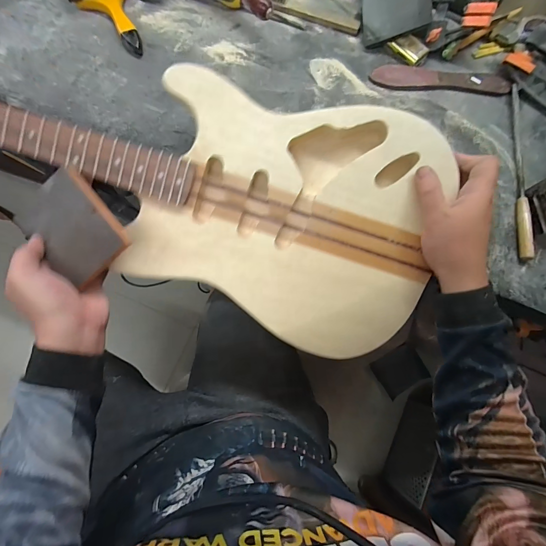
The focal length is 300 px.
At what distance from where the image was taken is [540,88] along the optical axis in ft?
1.518

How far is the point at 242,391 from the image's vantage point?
0.505 metres

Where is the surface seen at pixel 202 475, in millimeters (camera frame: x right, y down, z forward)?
(-80, 230, 338)

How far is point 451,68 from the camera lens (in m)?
0.489

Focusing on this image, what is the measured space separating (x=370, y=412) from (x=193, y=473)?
1.051m

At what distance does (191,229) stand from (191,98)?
0.513 feet

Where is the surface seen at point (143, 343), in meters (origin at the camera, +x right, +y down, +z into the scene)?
(-0.552, 0.300, 1.266)

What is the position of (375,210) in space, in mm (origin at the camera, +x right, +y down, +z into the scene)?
(127, -78, 369)

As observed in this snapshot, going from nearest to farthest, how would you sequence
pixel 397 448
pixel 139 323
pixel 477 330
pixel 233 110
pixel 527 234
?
pixel 477 330, pixel 233 110, pixel 527 234, pixel 397 448, pixel 139 323

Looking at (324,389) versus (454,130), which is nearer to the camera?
(454,130)

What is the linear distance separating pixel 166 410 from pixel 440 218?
50.8 cm

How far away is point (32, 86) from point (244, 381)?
1.899ft

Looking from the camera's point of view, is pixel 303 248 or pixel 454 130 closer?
pixel 303 248

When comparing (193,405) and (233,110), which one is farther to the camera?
(193,405)

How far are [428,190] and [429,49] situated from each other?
31.9 centimetres

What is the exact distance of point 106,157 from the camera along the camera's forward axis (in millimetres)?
374

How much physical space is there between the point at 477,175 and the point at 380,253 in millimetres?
136

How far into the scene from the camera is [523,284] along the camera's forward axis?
0.410 meters

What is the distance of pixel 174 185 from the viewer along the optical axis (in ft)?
1.222

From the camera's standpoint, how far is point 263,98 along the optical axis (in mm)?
470

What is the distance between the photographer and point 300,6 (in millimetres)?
508

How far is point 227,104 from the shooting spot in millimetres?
356

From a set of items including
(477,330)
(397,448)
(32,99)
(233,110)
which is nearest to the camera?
(477,330)
